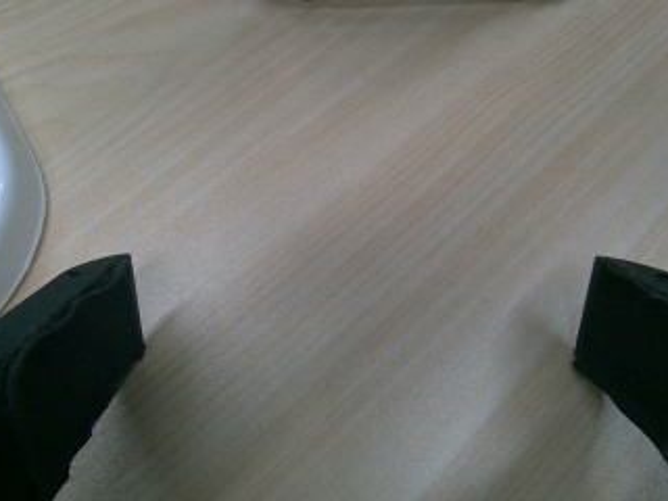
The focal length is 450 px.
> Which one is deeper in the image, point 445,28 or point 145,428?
Point 445,28
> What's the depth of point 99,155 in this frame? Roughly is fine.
0.12m
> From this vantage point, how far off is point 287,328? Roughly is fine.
0.10m
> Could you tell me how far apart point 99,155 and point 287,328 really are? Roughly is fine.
0.07m
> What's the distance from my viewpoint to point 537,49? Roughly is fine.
0.14m
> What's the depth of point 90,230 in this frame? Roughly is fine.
0.11m
